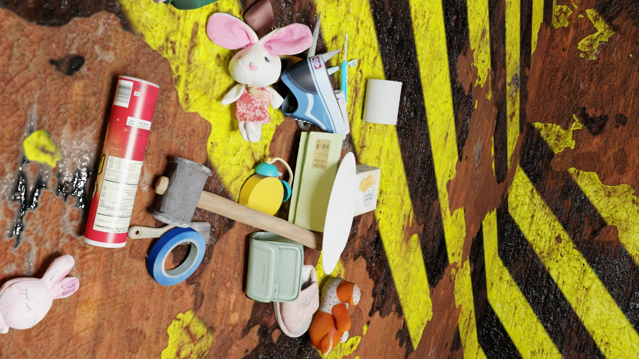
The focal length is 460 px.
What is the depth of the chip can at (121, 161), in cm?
59.2
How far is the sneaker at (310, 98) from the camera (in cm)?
84.9
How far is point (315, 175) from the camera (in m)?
0.84
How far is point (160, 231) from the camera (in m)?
0.70
